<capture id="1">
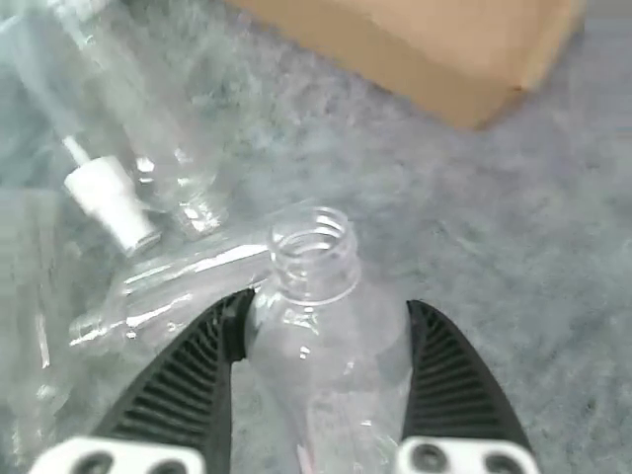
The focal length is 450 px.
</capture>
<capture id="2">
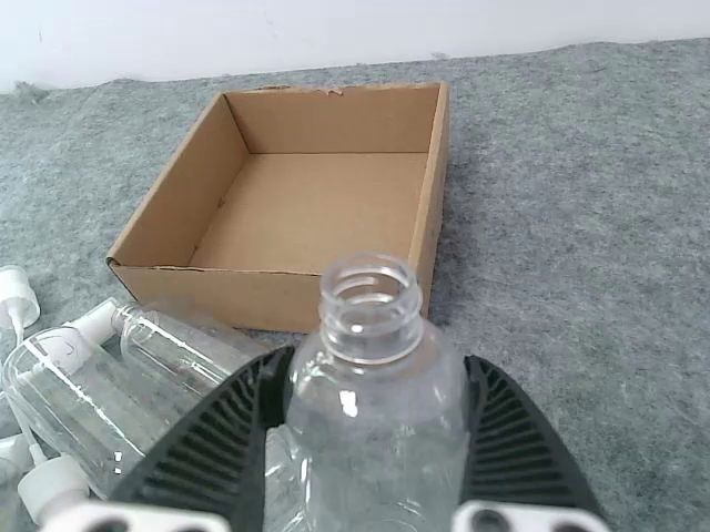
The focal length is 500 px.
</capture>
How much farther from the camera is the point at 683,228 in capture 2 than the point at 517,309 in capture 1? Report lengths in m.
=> 0.097
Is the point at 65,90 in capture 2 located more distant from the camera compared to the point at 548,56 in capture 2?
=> Yes
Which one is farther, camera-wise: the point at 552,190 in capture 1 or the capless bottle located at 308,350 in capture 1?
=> point at 552,190 in capture 1
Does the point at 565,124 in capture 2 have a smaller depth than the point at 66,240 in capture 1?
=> No
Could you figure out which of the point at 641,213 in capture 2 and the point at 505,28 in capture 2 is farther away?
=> point at 505,28 in capture 2
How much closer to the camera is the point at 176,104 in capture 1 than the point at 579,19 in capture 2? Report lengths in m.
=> 0.236
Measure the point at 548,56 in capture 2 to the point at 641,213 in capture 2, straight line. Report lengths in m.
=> 0.198
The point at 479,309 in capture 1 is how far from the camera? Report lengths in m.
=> 0.211
